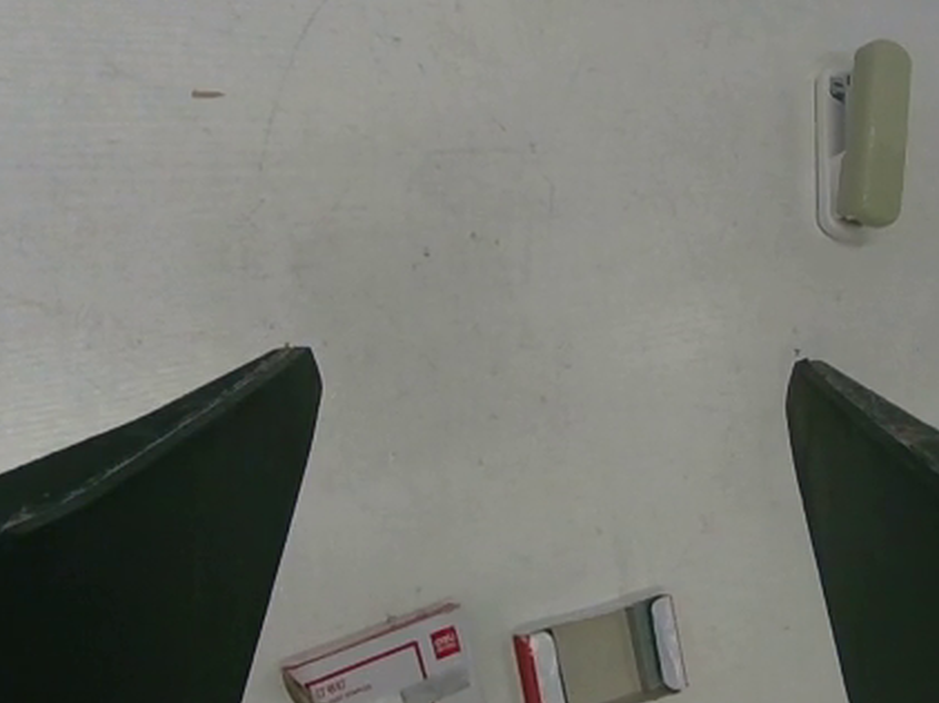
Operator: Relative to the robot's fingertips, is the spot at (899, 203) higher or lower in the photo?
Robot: higher
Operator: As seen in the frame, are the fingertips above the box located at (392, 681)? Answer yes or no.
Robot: yes
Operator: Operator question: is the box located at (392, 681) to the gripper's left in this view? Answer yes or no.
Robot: yes
